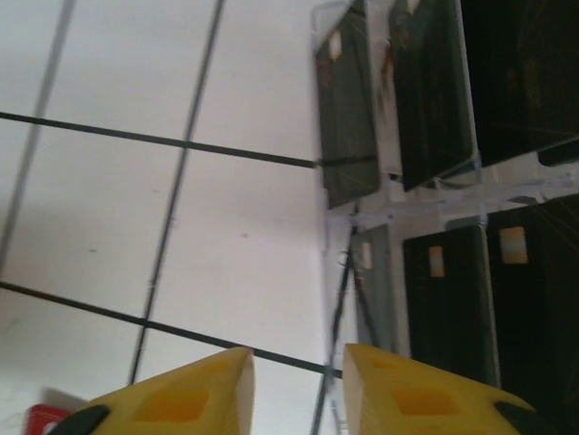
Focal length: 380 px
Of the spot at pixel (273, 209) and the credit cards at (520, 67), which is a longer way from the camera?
The spot at pixel (273, 209).
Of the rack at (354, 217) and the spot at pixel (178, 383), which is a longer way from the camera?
The rack at (354, 217).
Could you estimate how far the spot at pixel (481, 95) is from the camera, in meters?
0.126 meters.
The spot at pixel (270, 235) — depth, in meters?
0.200 meters.
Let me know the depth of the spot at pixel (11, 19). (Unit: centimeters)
24.5 centimeters.
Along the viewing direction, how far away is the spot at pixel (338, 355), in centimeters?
18.6 centimeters.
